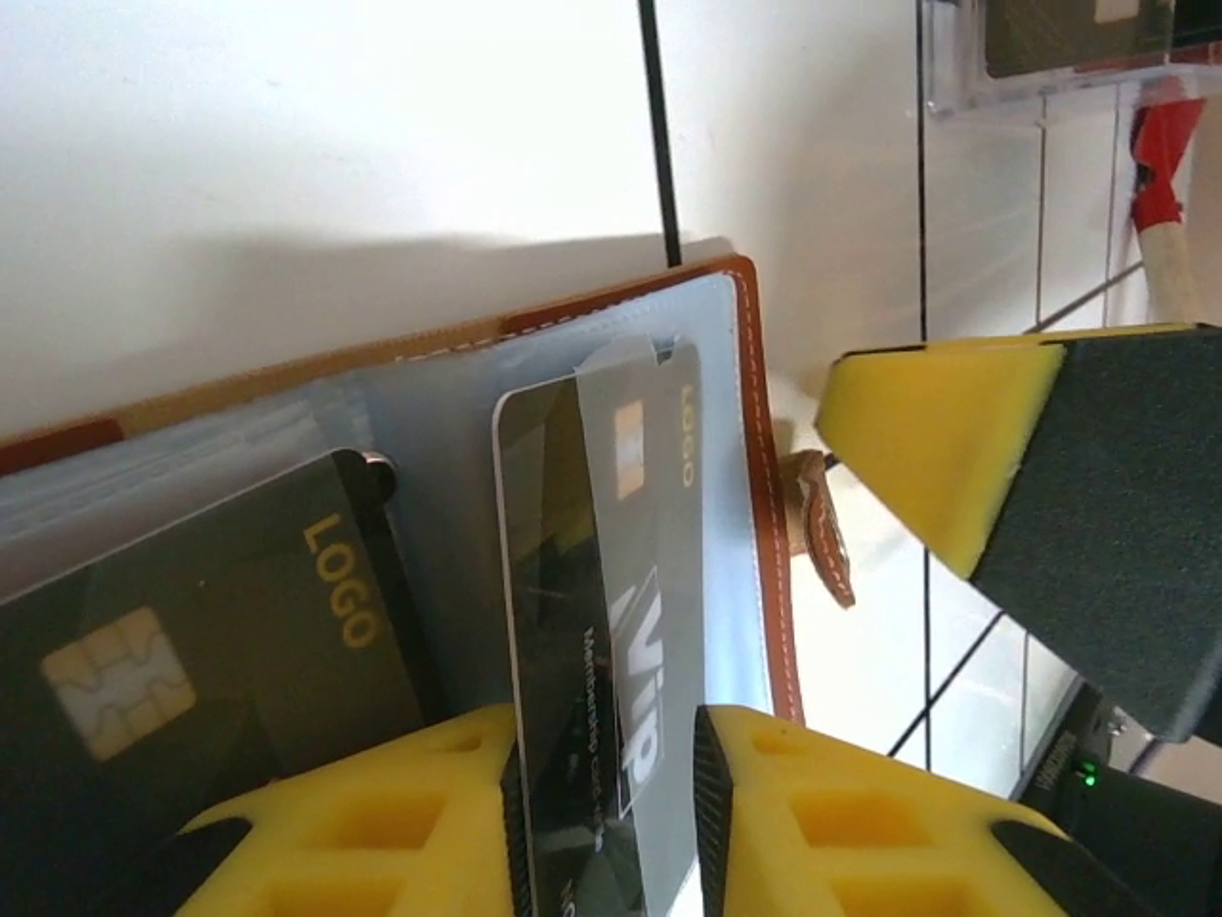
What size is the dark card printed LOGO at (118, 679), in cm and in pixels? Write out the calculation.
Actual size ≈ 1.0 cm
Edge pixels: (93, 632), (147, 734)
Size in pixels = √((147 − 93)² + (734 − 632)²) = 115 px
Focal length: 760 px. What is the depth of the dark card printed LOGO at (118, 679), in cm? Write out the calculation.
Depth = focal length × actual size / size in pixels = 760 × 1.0 / 115 = 6.6 cm
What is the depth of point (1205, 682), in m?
0.099
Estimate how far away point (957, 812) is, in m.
0.064
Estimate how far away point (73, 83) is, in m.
0.066
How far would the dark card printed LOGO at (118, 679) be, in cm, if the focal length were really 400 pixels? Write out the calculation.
Depth = focal length × actual size / size in pixels = 400 × 1.0 / 115 = 3.5 cm
